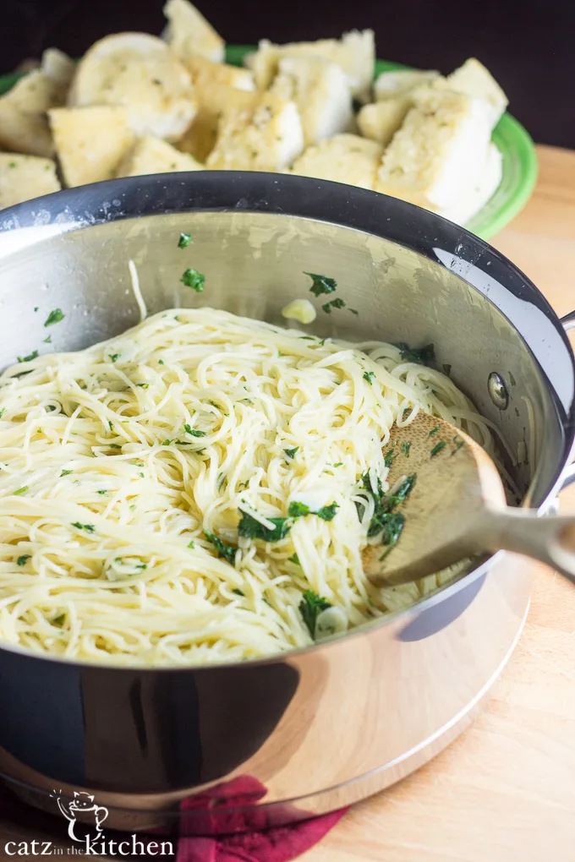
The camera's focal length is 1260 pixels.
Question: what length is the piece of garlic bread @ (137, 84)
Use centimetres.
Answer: 7.8

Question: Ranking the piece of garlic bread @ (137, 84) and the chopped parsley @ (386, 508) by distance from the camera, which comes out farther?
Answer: piece of garlic bread

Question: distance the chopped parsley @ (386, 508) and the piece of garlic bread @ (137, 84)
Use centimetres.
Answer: 36.9

